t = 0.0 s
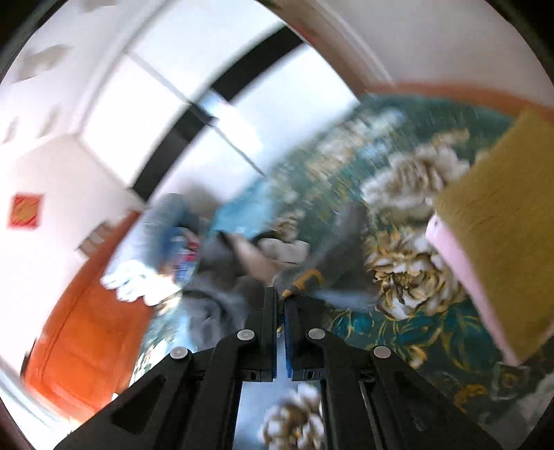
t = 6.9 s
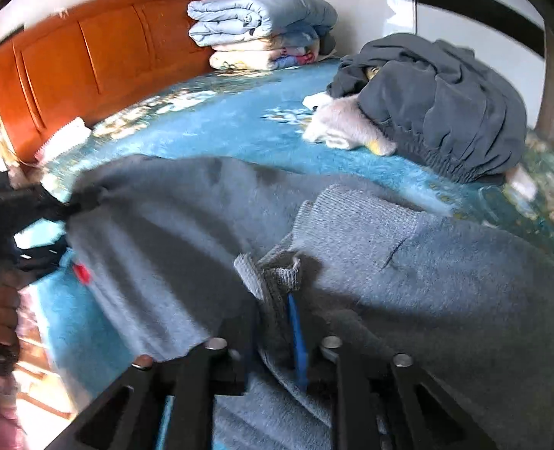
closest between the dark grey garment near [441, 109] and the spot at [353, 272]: the spot at [353, 272]
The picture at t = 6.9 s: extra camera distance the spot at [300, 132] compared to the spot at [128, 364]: 23.2 centimeters
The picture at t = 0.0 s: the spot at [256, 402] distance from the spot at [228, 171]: 171.4 centimeters
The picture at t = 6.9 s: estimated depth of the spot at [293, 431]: 7.8 centimeters
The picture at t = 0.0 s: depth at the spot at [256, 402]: 31.5 centimeters
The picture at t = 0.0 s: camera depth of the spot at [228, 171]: 173.8 centimeters
